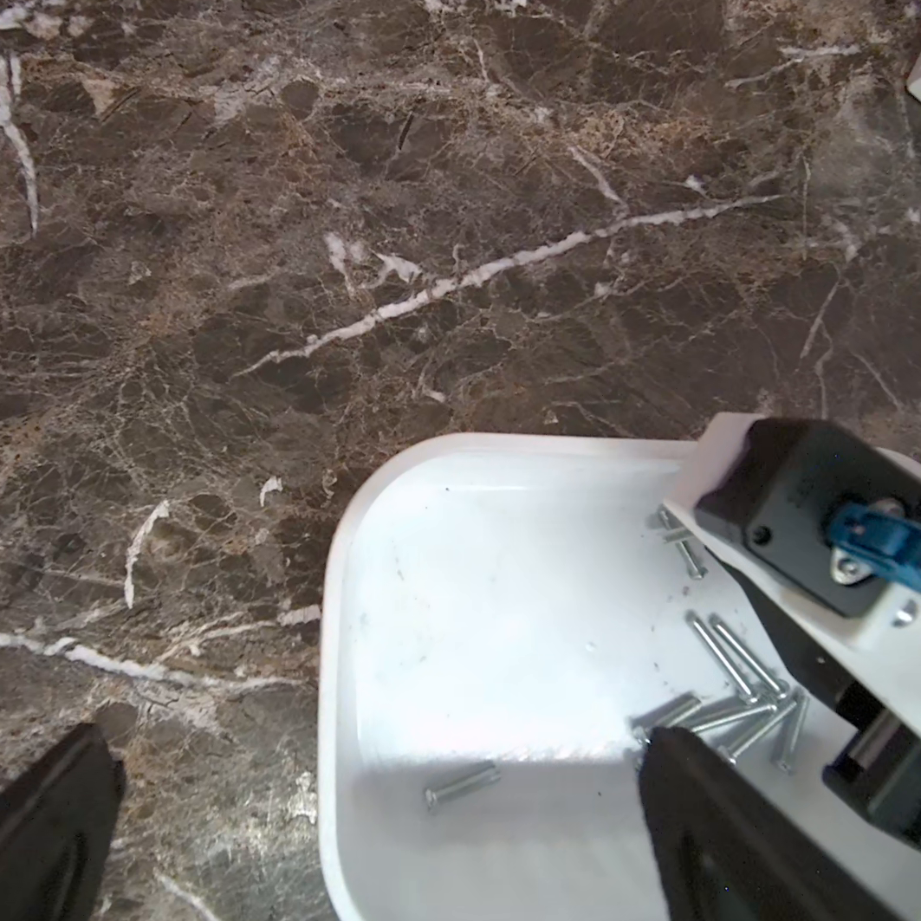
the screw at [483, 775] lateral offset from the jaws: 1.7 inches right.
fingers to the screw at [483, 775] forward along the tool axis: 3.7 inches.
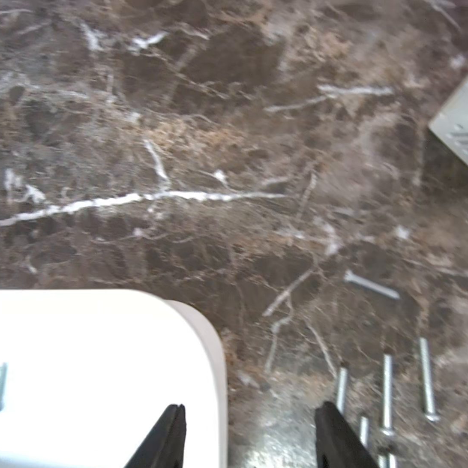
the screw at [433, 415] lateral offset from the jaws: 4.2 inches right.
fingers to the screw at [433, 415] forward along the tool axis: 1.9 inches.
